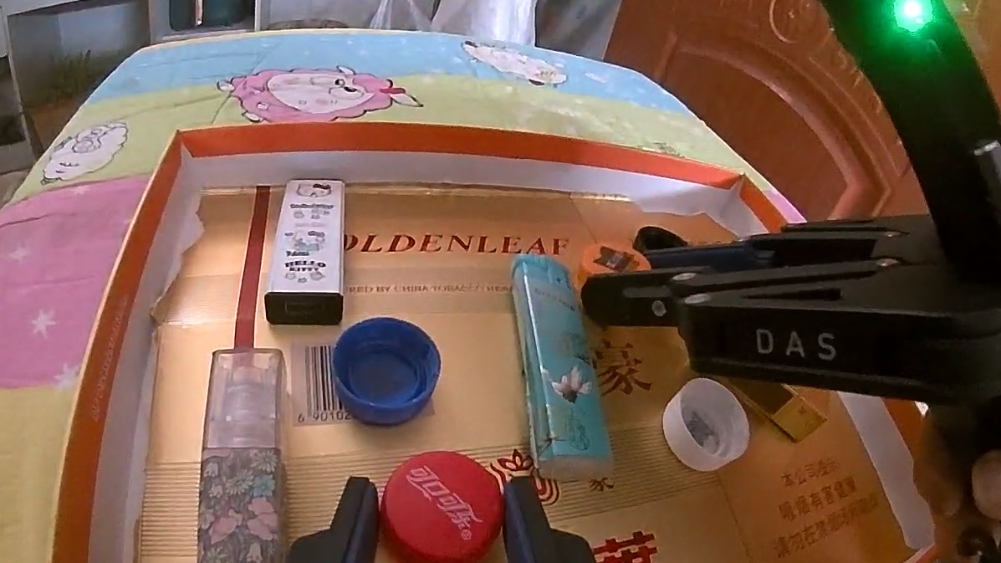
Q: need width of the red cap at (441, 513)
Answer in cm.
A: 2.9
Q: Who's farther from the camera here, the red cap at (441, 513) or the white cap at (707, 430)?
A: white cap
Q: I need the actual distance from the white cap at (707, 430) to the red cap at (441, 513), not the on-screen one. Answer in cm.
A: 10.4
